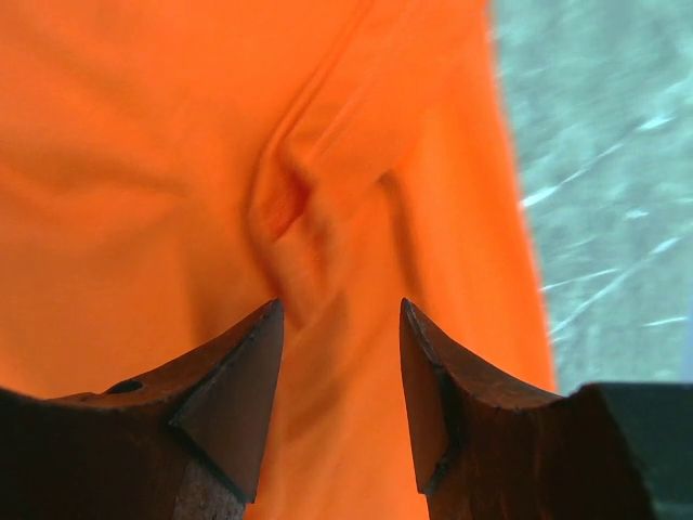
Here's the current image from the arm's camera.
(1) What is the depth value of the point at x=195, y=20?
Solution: Approximately 13.3 cm
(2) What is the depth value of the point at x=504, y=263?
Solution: Approximately 23.0 cm
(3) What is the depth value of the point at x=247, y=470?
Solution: Approximately 10.2 cm
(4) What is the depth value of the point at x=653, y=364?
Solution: Approximately 36.6 cm
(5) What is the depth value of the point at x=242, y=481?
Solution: Approximately 9.8 cm
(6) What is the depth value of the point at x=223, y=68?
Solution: Approximately 14.0 cm
